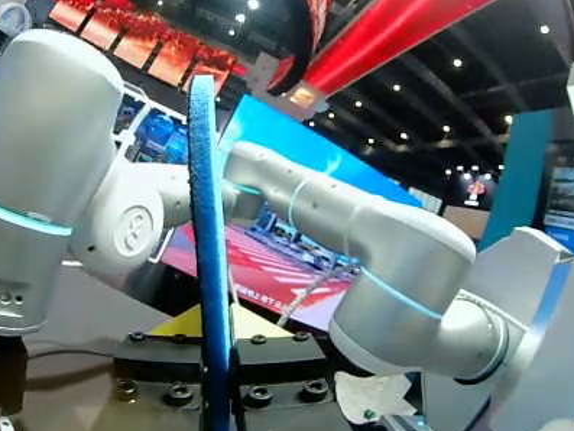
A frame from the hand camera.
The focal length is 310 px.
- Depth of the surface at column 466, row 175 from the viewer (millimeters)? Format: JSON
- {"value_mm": 7003}
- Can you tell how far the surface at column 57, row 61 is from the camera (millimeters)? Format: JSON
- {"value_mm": 112}
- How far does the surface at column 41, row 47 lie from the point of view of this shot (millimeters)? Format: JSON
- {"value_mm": 106}
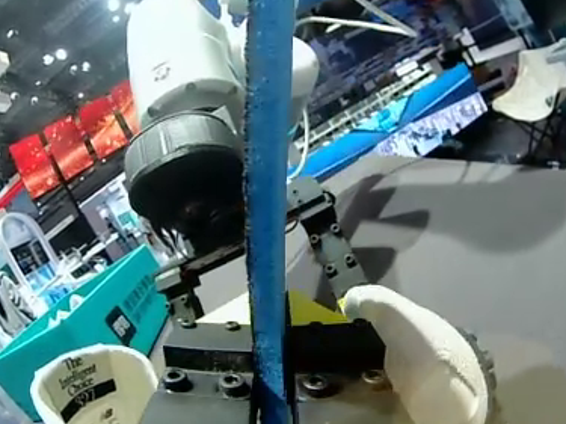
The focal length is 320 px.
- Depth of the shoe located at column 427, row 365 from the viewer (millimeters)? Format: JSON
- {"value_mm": 98}
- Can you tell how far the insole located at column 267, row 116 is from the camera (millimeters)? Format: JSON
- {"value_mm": 64}
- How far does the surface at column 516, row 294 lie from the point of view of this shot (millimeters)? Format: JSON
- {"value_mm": 190}
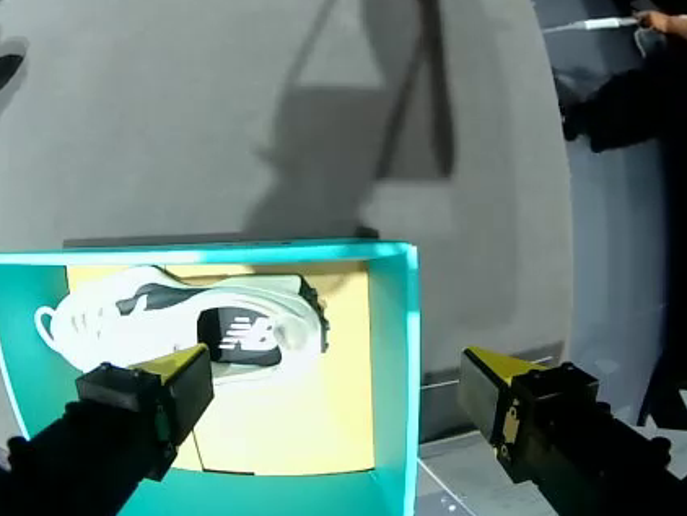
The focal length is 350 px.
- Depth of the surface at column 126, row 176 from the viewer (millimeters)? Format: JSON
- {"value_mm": 321}
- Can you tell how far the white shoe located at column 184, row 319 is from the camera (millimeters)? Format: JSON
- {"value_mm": 239}
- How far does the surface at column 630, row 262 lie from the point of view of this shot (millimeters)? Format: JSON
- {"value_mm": 1322}
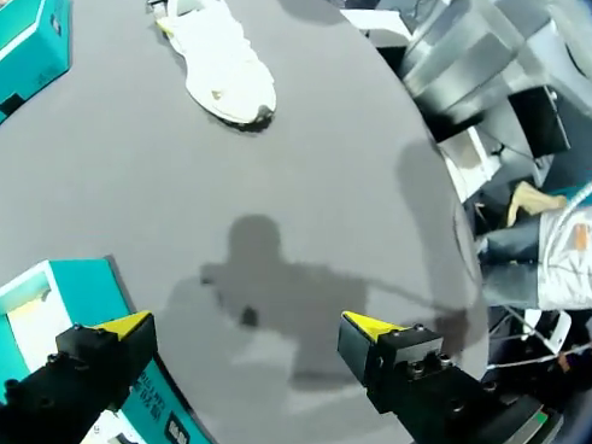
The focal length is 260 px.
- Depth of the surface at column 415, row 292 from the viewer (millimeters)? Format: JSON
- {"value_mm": 399}
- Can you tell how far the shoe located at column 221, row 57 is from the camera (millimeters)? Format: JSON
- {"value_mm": 284}
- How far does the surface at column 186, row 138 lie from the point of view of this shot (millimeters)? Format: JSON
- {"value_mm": 334}
